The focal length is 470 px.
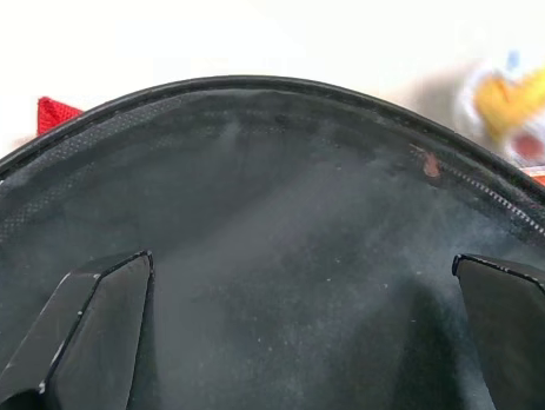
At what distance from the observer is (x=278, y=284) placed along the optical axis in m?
0.110

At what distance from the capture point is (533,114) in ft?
0.471

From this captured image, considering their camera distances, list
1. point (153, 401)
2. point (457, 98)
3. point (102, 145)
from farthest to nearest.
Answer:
point (457, 98)
point (102, 145)
point (153, 401)

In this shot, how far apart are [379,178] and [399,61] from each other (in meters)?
0.086

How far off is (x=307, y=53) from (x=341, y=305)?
12.0cm

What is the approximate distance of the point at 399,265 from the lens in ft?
0.389

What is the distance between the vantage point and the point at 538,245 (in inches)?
4.90

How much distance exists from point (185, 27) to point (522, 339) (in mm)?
168

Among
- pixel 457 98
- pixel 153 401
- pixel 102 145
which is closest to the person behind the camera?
pixel 153 401

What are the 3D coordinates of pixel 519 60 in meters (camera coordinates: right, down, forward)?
(0.080, -0.047, 0.153)

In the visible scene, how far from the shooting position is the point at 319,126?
0.458ft

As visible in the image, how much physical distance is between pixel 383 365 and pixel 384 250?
0.101 feet

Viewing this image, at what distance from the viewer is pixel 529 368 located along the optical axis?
7.8 centimetres

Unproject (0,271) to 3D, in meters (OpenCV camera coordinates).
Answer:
(-0.060, 0.015, 0.101)

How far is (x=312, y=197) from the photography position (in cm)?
12.7

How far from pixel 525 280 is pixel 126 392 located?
0.247 ft

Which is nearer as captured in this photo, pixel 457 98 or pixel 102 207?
pixel 102 207

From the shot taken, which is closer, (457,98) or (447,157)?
(447,157)

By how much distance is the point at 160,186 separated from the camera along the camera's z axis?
12.2 centimetres

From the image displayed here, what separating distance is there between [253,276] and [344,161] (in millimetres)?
47

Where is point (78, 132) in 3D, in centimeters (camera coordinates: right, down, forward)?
(-4.9, -1.8, 11.6)

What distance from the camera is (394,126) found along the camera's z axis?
0.138 metres
